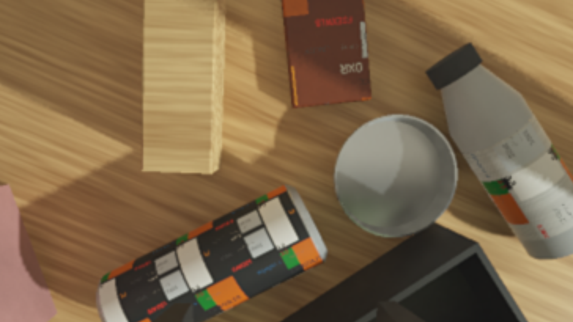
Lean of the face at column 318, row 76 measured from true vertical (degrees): 90 degrees
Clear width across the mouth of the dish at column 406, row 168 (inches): 2.9 inches
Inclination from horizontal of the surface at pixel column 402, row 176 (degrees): 0 degrees
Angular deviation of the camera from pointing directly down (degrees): 4 degrees
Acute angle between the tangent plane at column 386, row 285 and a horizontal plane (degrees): 90 degrees
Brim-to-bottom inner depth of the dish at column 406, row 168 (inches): 0.7 inches
